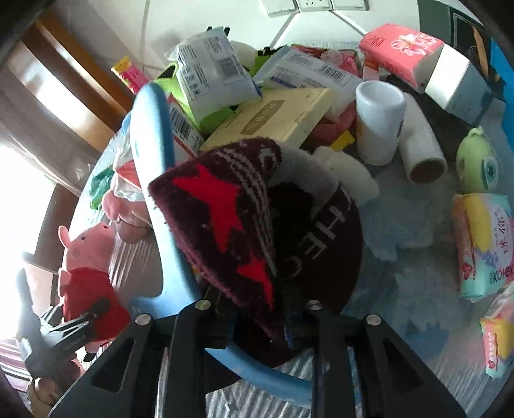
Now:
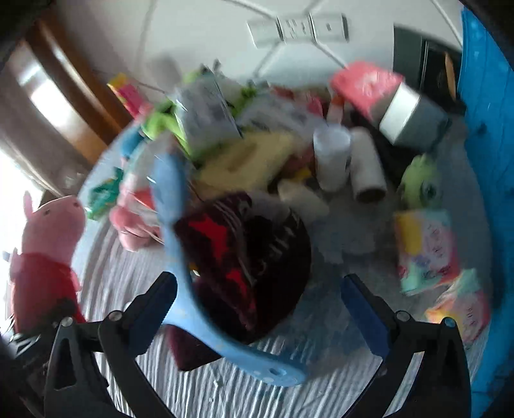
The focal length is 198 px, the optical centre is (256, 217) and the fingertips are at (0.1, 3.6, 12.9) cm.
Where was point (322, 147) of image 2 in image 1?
[368, 103]
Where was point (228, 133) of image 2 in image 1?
[242, 92]
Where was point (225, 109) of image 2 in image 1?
[238, 63]
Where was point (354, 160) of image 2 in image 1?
[404, 127]
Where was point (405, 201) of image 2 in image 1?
[464, 182]
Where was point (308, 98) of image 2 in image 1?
[339, 57]
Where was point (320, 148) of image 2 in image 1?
[366, 104]
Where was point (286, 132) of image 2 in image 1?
[319, 88]
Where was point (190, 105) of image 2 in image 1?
[193, 61]
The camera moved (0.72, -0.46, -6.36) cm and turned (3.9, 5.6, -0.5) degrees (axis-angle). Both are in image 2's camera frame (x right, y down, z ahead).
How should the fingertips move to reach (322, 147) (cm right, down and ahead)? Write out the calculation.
Match in image 1: (368, 103)
Lens distortion: too large to triangulate
Depth by eye ~ 18.8 cm
Right of the camera ~ 6.8 cm
Down from the camera ~ -7.3 cm
Offset = (right, down, depth) - fingertips = (6.8, -7.3, 18.8) - (0.1, 3.6, 12.9) = (6.7, -10.9, 5.9) cm
Between the fingers? no
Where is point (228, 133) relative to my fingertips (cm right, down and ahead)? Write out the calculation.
Match in image 1: (242, 92)
Lens distortion: too large to triangulate
Depth by eye ~ 23.4 cm
Right of the camera ~ -3.6 cm
Down from the camera ~ -10.7 cm
Offset = (right, down, depth) - fingertips = (-3.6, -10.7, 23.4) - (0.1, 3.6, 12.9) = (-3.7, -14.3, 10.5) cm
Between the fingers? no
